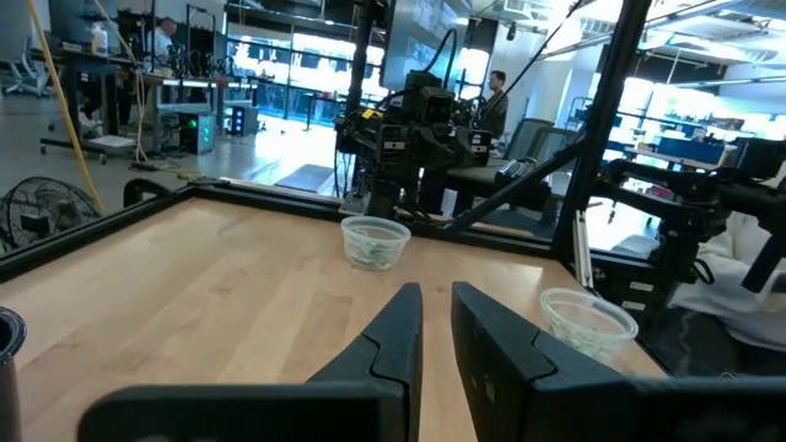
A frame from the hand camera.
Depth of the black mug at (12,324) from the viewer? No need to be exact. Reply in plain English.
It's 0.22 meters away.
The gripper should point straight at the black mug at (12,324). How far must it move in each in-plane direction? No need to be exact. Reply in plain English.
Move 0.23 meters left and 0.07 meters down to align with the black mug at (12,324).
